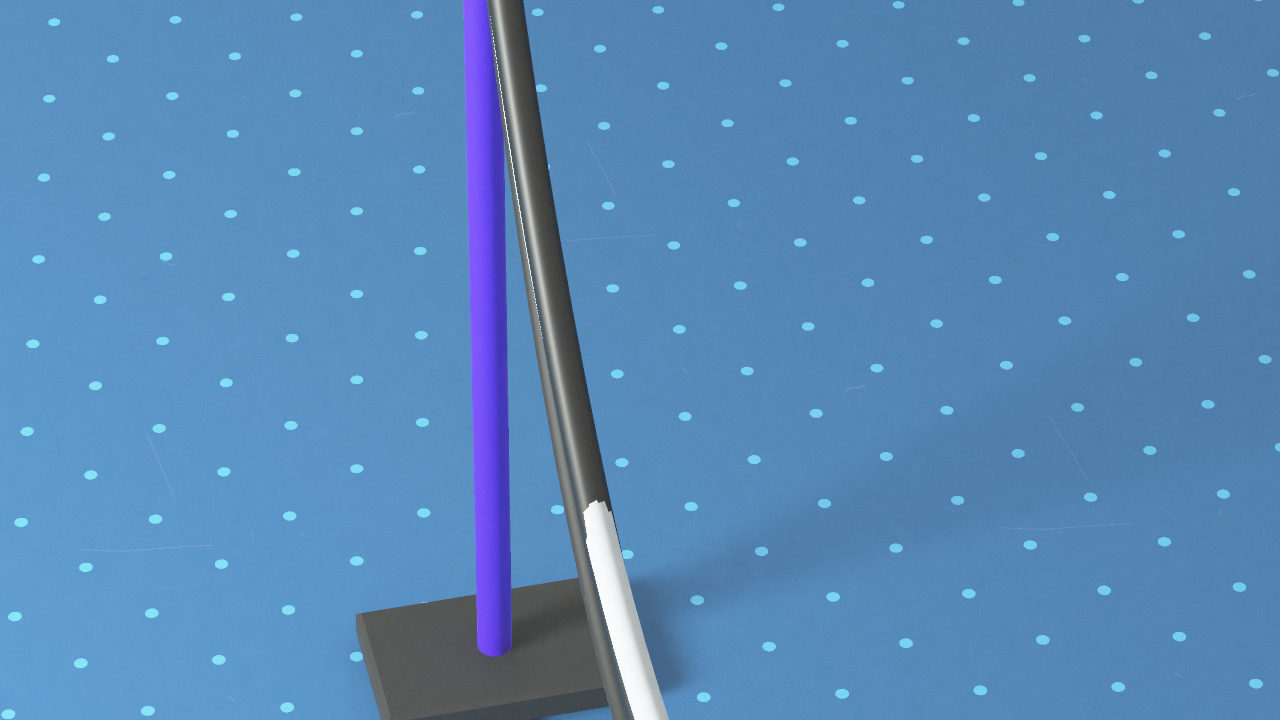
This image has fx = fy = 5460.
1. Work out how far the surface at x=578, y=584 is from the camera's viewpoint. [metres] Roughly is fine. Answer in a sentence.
I'd say 2.2 m.
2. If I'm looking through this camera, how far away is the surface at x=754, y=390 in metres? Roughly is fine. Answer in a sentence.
Its depth is about 2.3 m.
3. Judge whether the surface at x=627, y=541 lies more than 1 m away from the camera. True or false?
True.
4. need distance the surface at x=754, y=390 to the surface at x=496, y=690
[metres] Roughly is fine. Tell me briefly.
Looks like 0.2 m.
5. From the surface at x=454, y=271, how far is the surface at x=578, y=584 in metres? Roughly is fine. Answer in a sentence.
They're about 0.2 m apart.
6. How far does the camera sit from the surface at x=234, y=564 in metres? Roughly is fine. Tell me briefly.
About 2.2 m from the camera.
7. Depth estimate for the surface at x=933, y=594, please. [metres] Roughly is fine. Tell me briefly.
2.2 m.
